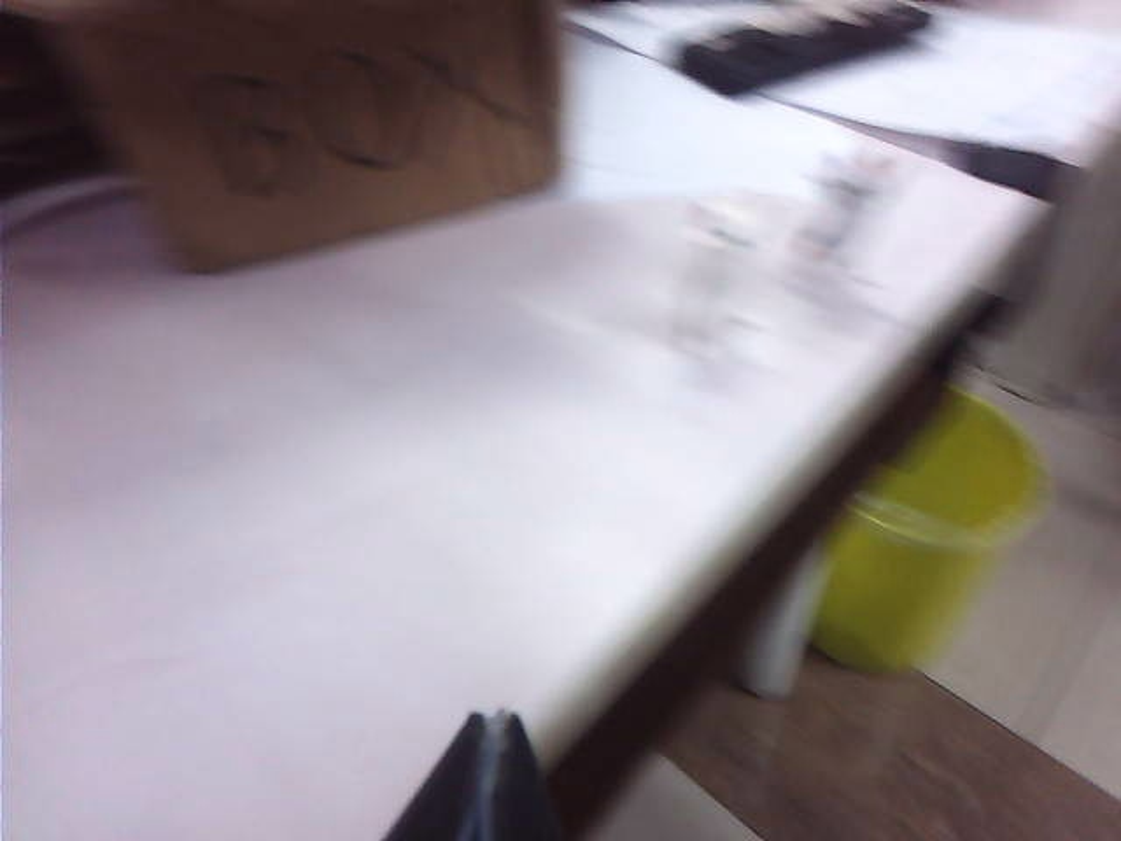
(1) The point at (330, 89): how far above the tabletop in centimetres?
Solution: It's 6.5 centimetres up.
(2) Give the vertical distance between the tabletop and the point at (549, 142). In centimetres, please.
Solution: It's 2.3 centimetres up.
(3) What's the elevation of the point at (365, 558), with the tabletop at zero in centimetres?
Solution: Its height is 0.0 centimetres.
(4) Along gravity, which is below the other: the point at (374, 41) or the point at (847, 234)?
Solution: The point at (847, 234) is lower.
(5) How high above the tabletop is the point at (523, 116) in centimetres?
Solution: It's 3.8 centimetres up.
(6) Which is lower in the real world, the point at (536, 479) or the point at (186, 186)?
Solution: The point at (536, 479) is lower.
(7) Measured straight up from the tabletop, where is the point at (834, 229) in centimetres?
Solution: Its height is 2.5 centimetres.
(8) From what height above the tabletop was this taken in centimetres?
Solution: The camera is at 18.7 centimetres.
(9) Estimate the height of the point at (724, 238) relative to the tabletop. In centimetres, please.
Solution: It's 4.3 centimetres up.
